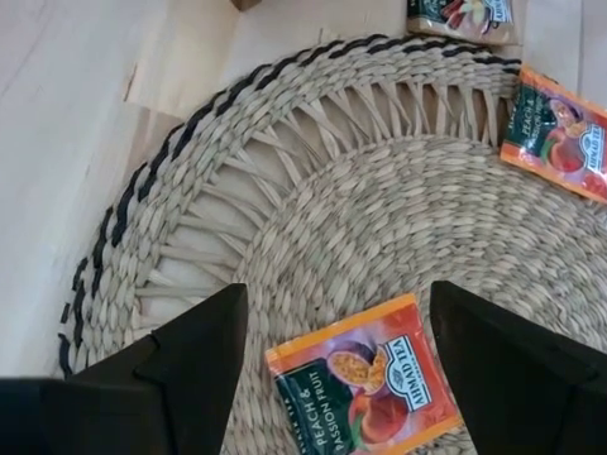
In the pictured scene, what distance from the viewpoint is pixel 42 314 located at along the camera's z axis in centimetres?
16.6

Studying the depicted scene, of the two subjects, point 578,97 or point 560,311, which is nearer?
point 560,311

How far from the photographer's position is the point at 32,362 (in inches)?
6.39

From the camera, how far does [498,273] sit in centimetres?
21.7

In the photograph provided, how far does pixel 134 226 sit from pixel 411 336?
135 millimetres

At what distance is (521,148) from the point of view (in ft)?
0.755

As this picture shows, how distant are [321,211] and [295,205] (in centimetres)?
1.4

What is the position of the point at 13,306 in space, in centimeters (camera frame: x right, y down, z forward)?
(-11.8, 3.2, 16.4)

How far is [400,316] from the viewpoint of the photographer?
0.632 ft

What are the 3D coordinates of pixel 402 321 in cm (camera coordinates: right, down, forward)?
(4.7, 4.4, 19.2)

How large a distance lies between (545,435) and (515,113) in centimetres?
21.4

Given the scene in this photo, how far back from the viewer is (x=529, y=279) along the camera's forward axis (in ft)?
0.726

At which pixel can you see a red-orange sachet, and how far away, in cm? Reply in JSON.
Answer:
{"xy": [366, 392], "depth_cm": 18.1}

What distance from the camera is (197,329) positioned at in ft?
0.251

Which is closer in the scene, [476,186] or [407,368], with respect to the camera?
[407,368]

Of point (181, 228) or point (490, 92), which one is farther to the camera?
point (490, 92)

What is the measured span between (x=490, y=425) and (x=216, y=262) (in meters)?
0.131

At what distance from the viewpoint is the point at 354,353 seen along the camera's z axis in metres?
0.185

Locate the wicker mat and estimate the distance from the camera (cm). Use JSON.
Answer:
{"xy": [315, 215], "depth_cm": 19.9}
